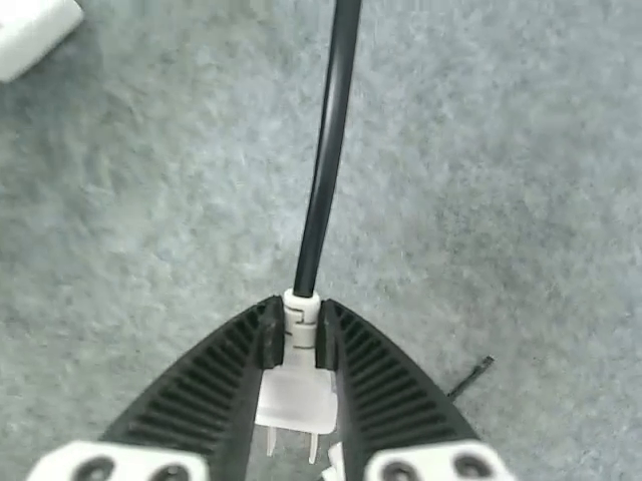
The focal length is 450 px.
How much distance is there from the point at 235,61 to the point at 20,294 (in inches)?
6.14

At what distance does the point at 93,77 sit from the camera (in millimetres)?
214

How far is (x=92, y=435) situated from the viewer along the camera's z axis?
23.9 centimetres

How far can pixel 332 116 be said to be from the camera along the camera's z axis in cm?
11.0

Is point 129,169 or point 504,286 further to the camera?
point 504,286

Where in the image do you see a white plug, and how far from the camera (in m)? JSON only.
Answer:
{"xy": [294, 396], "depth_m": 0.138}

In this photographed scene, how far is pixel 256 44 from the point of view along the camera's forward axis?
0.739 feet

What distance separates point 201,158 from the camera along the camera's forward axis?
0.228 metres

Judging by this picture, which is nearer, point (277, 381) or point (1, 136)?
point (277, 381)

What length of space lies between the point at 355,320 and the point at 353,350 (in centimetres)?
1.2

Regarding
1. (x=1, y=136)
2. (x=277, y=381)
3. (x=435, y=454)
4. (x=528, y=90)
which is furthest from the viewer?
(x=528, y=90)

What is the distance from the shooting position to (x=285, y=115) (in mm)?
233

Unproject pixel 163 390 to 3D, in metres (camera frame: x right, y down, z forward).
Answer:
(-0.033, 0.030, 0.090)

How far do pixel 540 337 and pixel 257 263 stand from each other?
179 millimetres

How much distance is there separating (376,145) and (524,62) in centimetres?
9.6

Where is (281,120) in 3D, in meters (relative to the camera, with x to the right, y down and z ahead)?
(-0.025, -0.062, 0.233)

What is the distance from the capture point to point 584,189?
270 millimetres

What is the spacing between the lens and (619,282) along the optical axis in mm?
283
